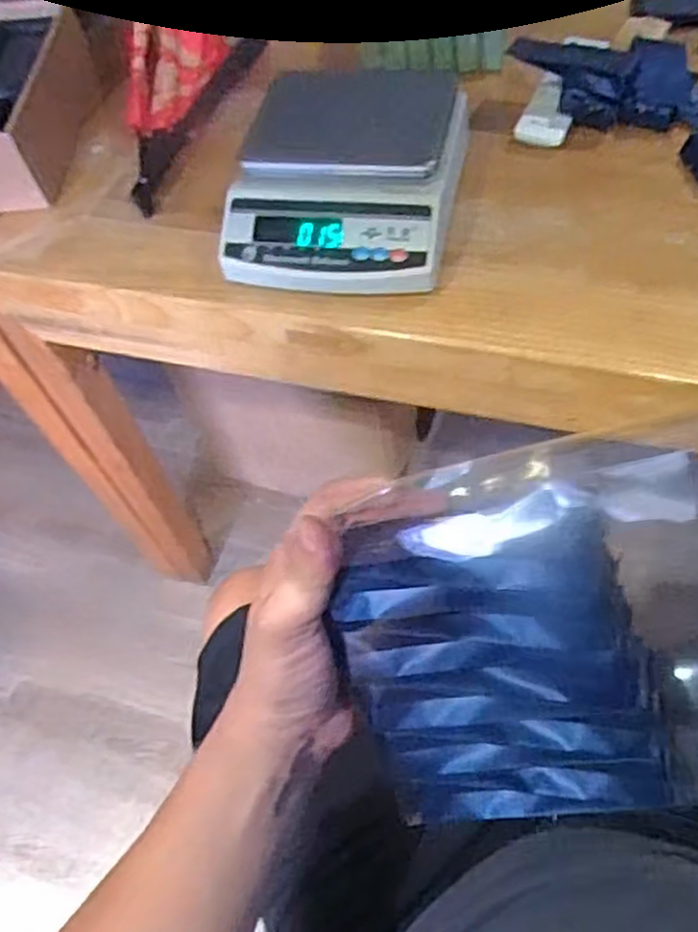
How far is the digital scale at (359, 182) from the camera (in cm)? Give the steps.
Opposite edges: (228, 187), (458, 187)
Actual size ≈ 20.8 cm
Size in the image = 458 - 228 = 230 px
Focal length ≈ 750 px
Distance from the camera = focal length * actual size / size in the image = 750 * 20.8 / 230 = 67.8 cm
